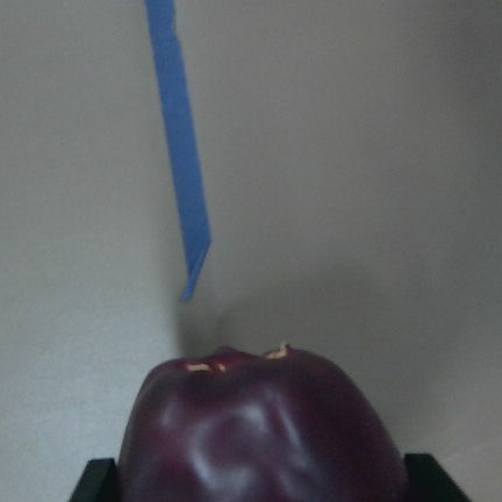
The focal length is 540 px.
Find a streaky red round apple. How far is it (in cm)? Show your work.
Position in the image: (255, 456)
Opposite edges: (121, 451), (397, 451)
Apparent span = 397 - 121 = 276 px
Physical span: about 7.9 cm
Depth = focal length * physical span / apparent span = 540 * 7.9 / 276 = 15.5 cm
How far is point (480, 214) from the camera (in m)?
0.176
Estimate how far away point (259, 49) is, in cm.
17.7
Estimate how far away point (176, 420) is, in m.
0.146
